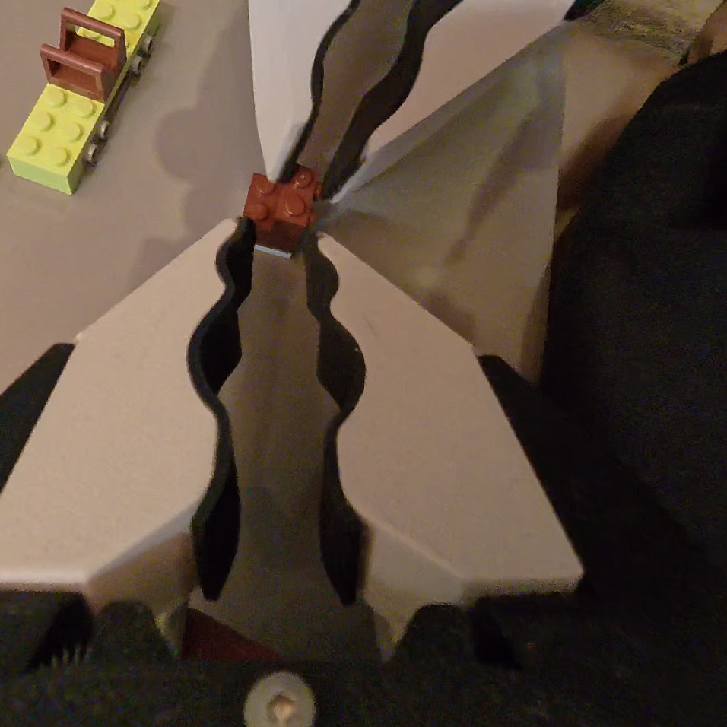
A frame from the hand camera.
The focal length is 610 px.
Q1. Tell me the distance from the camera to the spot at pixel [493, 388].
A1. About 3.6 in

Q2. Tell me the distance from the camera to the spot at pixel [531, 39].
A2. About 4.5 in

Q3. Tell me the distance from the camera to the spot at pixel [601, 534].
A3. About 3.0 in

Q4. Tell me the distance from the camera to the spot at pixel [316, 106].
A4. About 4.8 in

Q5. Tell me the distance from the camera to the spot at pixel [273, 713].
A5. About 2.2 in

